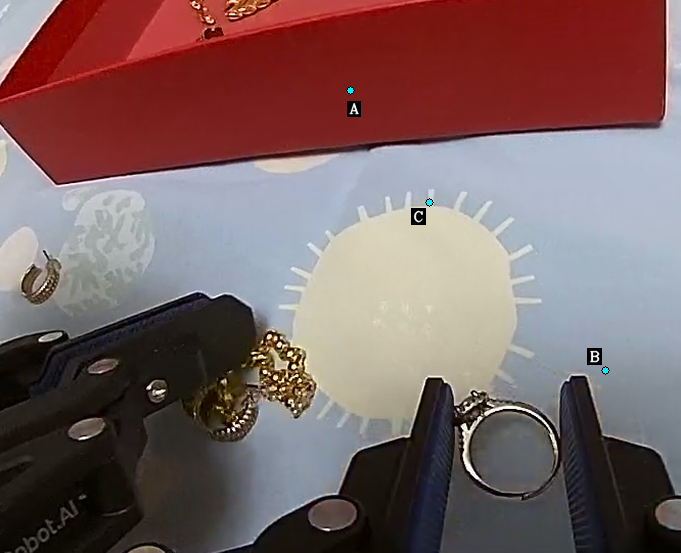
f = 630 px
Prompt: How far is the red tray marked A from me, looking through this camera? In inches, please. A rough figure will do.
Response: 7 inches.

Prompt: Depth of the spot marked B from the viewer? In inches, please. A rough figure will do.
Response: 5 inches.

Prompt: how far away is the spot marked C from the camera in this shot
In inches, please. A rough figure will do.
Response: 7 inches.

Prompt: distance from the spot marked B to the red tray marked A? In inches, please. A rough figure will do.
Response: 4 inches.

